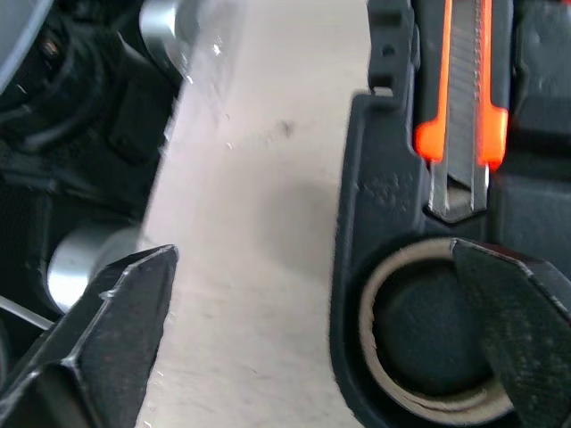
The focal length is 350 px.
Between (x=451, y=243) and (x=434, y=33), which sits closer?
(x=451, y=243)

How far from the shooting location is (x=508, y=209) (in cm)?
10.5

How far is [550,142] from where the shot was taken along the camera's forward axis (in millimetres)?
112

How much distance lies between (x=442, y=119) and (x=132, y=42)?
0.933 feet

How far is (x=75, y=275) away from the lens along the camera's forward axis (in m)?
0.25

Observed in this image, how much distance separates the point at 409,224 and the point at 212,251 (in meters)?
0.08

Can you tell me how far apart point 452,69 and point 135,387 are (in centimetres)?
13.0

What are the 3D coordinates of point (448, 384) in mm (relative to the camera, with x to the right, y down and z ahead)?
(44, 44, 91)

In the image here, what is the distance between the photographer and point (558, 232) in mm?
100

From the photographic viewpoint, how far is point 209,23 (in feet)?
0.58

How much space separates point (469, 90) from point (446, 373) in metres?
0.09

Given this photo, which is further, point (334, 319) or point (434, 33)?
point (434, 33)

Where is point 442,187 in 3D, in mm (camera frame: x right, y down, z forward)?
(51, -8, 110)

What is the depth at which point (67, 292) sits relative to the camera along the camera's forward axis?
0.25 m

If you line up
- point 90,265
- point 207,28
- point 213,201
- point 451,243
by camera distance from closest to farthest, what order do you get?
1. point 451,243
2. point 213,201
3. point 207,28
4. point 90,265

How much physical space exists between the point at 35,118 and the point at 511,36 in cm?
25.2

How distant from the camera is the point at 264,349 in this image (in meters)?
0.13

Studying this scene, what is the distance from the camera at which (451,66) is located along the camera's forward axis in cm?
11.8

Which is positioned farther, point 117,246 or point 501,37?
point 117,246

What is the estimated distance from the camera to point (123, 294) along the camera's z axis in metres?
0.07

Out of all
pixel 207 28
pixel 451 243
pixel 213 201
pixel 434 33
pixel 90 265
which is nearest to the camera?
pixel 451 243

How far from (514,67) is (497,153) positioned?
0.108 ft

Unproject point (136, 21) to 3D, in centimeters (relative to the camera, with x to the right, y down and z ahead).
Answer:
(-12.6, -16.9, 30.5)
